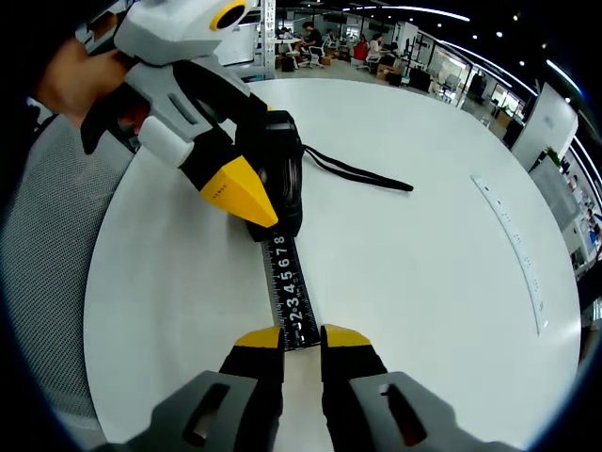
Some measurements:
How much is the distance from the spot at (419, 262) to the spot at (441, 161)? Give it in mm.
205 millimetres.
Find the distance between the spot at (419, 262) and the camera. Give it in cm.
15.6 centimetres.
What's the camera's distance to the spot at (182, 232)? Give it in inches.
6.4 inches.
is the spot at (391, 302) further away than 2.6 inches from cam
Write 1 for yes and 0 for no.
1
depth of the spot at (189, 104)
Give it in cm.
8.2 centimetres.
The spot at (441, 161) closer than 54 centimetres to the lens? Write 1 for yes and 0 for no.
1
